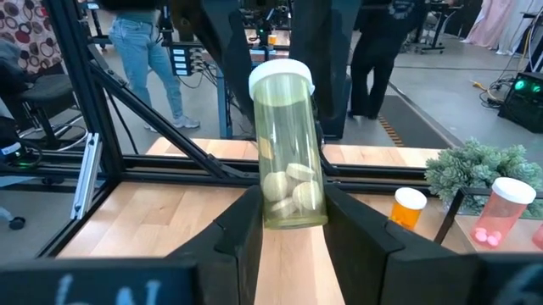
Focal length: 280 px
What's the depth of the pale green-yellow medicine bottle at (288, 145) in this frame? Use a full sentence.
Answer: The camera sees the pale green-yellow medicine bottle at (288, 145) at a depth of 100 millimetres.
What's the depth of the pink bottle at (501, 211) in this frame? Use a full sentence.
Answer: The camera sees the pink bottle at (501, 211) at a depth of 228 millimetres.
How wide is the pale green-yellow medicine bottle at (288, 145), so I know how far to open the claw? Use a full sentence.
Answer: For the pale green-yellow medicine bottle at (288, 145), the width is 22 millimetres.
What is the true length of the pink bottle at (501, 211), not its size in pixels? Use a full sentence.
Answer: The length of the pink bottle at (501, 211) is about 65 millimetres.
